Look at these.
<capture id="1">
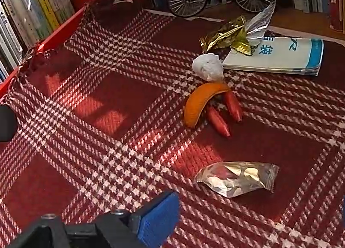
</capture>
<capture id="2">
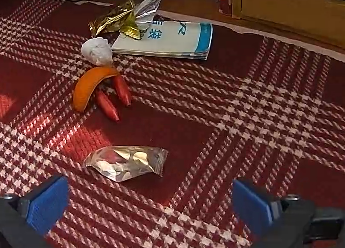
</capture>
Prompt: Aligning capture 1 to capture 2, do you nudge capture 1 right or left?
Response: left

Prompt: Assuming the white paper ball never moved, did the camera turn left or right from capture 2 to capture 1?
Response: left

